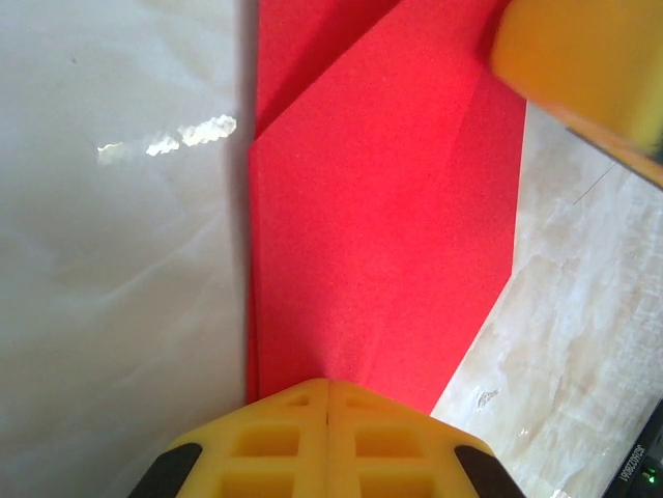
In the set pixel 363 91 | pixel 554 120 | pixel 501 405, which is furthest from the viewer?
pixel 501 405

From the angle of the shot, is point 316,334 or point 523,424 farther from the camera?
point 523,424

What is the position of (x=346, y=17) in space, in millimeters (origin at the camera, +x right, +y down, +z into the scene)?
(4, -44, 75)

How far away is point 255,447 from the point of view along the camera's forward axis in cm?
7.2

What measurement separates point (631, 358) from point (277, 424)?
12.18 inches

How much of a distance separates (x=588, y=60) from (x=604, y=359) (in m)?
0.23

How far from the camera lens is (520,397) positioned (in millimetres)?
170

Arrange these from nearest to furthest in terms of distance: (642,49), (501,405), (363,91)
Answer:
1. (642,49)
2. (363,91)
3. (501,405)

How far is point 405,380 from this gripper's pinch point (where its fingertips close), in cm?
2.9

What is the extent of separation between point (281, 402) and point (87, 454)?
0.03 meters

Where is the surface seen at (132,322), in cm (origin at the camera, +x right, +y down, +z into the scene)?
(-3.1, 1.1, 6.5)

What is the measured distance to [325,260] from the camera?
0.09 meters

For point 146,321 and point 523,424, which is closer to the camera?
point 146,321

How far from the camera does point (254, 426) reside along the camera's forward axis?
0.232ft

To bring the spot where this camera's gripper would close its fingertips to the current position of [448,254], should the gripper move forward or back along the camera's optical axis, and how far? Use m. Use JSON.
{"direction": "forward", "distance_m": 0.020}

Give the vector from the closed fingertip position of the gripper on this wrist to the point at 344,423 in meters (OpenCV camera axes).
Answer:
(0.003, -0.005, -0.023)

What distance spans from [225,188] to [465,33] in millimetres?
70

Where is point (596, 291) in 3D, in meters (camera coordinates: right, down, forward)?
(0.136, 0.019, 0.202)

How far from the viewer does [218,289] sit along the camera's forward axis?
0.240 feet

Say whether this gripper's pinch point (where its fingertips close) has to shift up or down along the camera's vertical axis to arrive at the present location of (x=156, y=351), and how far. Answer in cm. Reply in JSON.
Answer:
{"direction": "up", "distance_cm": 1.8}

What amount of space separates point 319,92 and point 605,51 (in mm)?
47

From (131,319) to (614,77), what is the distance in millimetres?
86

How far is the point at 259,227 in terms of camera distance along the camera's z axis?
0.244 ft

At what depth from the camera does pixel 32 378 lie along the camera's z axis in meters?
0.06

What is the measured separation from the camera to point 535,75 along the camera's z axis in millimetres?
78

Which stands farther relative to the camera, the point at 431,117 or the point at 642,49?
the point at 431,117

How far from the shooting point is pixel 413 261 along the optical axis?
105 millimetres
